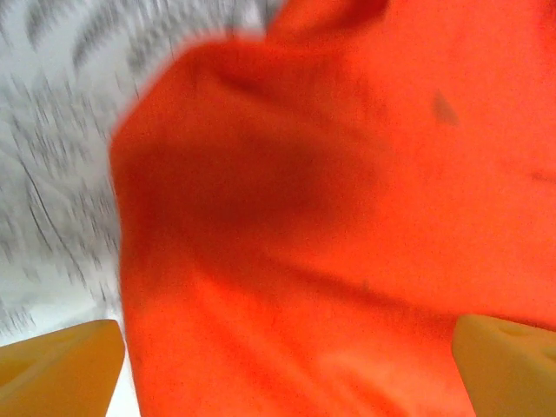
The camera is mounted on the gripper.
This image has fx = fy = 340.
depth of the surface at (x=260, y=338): 15 centimeters
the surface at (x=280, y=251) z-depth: 16 centimeters
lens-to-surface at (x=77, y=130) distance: 14 centimeters
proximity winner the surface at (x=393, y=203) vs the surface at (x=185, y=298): the surface at (x=185, y=298)
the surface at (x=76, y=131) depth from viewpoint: 14 centimeters
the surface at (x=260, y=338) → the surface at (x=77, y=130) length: 12 centimeters
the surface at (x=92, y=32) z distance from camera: 14 centimeters
